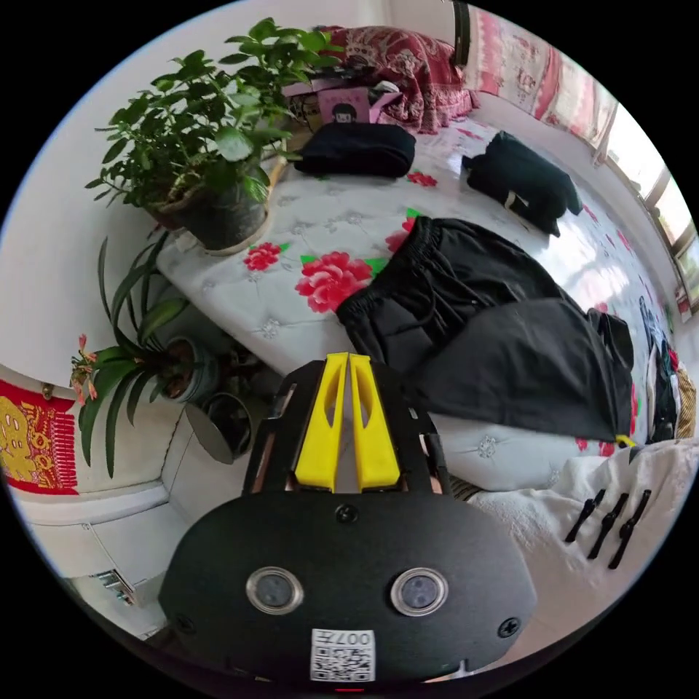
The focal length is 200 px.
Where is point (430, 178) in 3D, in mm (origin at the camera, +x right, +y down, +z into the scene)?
(207, -465, 392)

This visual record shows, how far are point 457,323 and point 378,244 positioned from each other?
0.198 meters

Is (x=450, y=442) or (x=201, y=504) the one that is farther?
(x=201, y=504)

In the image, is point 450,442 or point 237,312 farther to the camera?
point 237,312

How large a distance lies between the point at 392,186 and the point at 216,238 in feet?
1.319

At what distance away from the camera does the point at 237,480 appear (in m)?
1.015

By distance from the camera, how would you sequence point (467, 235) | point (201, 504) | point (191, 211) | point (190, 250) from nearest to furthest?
point (191, 211) < point (467, 235) < point (190, 250) < point (201, 504)

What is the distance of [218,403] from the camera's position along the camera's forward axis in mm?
757

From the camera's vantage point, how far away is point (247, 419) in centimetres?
74.2

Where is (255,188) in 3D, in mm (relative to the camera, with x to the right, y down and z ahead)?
(-120, -207, 186)

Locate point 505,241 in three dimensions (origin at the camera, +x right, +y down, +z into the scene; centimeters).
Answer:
(30.4, -22.6, 29.9)

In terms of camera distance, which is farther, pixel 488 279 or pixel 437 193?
pixel 437 193

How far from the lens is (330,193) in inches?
15.10

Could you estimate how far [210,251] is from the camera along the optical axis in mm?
339

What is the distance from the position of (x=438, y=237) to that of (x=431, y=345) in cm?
19.6

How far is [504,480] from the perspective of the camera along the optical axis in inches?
9.24

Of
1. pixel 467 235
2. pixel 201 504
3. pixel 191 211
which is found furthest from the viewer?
pixel 201 504

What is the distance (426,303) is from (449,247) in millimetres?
126

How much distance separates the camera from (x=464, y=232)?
0.308 meters

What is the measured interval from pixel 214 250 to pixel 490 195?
2.271ft

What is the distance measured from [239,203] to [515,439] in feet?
1.928

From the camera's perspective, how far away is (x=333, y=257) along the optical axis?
13.28 inches

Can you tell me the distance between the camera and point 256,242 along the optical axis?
1.189 feet
